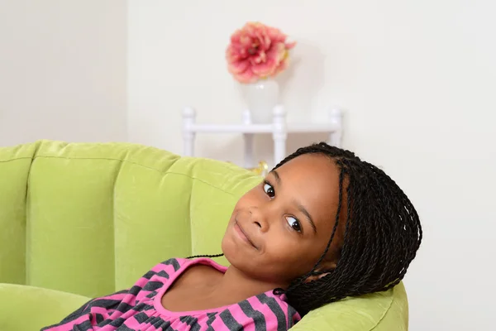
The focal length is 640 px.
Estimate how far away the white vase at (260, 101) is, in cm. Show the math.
Edge pixels: (261, 80), (261, 123)
Actual size: about 13.5 cm
Apparent size = 123 - 80 = 43 px
Distance = focal length * actual size / apparent size = 640 * 13.5 / 43 = 200.9 cm
